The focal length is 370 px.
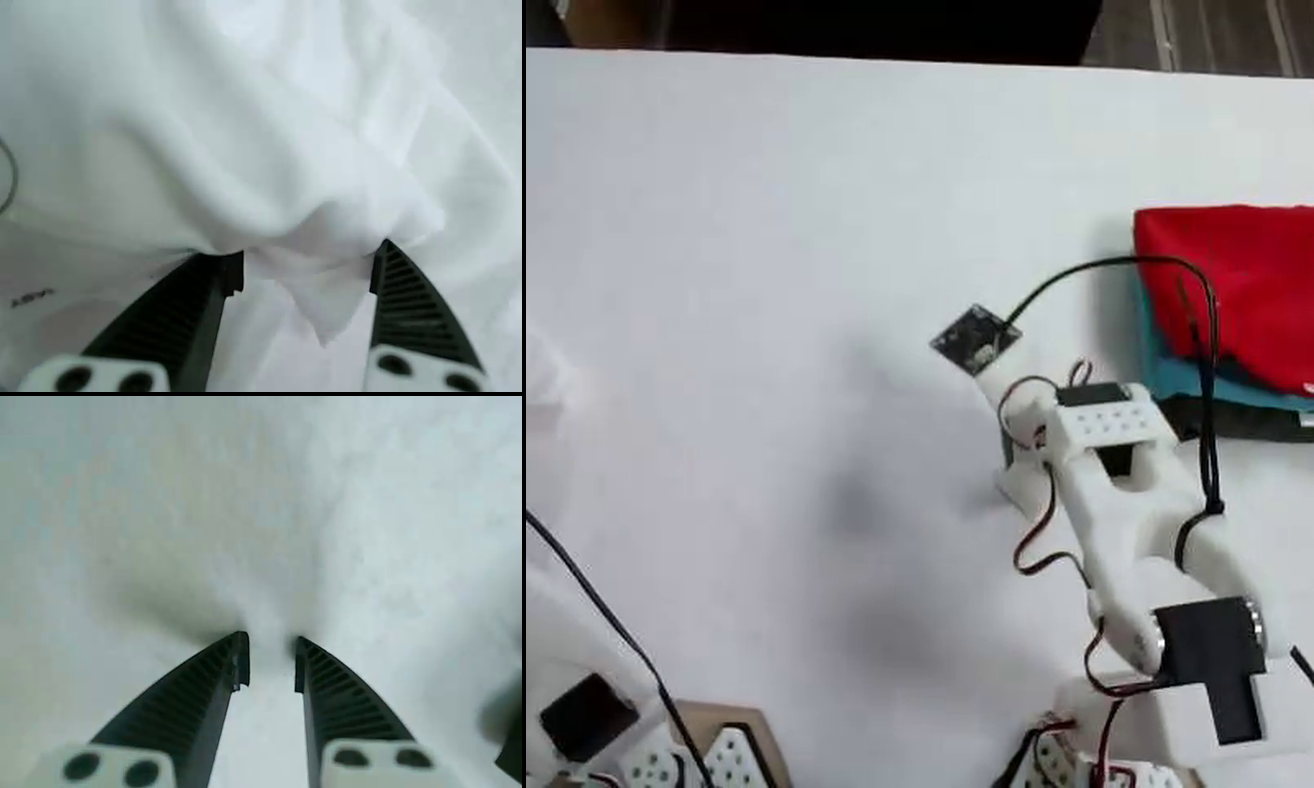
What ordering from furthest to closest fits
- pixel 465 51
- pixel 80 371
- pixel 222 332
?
pixel 222 332 → pixel 465 51 → pixel 80 371

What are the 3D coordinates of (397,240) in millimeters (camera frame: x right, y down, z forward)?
(57, 19, 155)

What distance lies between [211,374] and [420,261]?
0.09 meters

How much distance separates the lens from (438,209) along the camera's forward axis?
0.13 m

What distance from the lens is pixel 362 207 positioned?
14.3cm

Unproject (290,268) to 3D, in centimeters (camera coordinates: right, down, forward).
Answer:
(1.2, 3.1, 15.7)

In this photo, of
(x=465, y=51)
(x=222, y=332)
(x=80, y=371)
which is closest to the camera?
(x=80, y=371)

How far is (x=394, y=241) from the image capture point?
154 mm

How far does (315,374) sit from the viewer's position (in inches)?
5.59

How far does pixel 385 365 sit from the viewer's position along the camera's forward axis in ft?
0.31

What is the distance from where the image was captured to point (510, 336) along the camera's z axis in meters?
0.13

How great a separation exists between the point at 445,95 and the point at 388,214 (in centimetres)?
4.9

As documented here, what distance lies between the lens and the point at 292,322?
0.455 ft

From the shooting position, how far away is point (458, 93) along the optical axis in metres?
0.12

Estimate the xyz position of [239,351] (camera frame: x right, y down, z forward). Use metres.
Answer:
(-0.008, 0.060, 0.143)

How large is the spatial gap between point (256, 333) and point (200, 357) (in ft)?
0.12

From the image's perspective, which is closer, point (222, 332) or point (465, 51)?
point (465, 51)

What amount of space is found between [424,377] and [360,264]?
0.07m

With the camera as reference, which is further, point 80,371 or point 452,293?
point 452,293

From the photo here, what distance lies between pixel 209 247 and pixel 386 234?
7.3 centimetres

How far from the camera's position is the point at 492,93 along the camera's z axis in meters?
0.12

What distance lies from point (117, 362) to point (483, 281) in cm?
11.8
